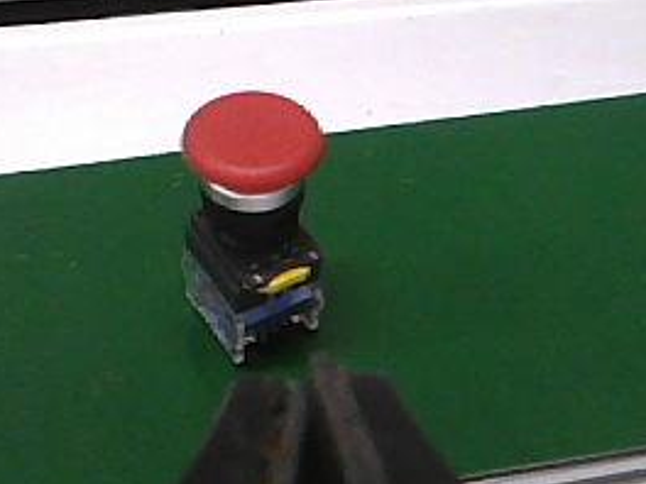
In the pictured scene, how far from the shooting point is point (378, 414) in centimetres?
10.9

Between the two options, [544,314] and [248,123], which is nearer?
[248,123]

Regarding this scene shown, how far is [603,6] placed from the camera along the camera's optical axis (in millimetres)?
611

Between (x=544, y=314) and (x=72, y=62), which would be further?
(x=72, y=62)

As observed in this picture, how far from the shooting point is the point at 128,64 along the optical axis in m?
0.563

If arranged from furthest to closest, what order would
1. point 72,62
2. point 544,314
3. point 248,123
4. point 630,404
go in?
point 72,62
point 544,314
point 630,404
point 248,123

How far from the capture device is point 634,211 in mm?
408

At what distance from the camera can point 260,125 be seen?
0.318 metres

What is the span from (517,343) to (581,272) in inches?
1.49

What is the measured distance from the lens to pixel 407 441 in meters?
0.104

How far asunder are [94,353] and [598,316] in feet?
0.507

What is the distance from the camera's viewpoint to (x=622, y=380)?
35.8cm

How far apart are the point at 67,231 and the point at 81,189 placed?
0.020m

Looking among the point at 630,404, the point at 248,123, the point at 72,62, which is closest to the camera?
the point at 248,123

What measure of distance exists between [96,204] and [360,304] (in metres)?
0.098

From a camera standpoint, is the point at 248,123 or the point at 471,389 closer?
the point at 248,123

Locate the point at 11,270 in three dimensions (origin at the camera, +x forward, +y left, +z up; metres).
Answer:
(0.381, 0.099, -0.009)

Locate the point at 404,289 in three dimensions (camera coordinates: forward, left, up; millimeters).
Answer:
(380, -26, -15)

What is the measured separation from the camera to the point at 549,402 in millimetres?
351

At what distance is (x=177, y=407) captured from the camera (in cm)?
34.6

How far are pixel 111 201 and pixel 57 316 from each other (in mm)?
53

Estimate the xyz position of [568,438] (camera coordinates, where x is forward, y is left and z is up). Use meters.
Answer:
(0.343, -0.069, -0.055)

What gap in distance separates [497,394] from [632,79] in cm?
26.7
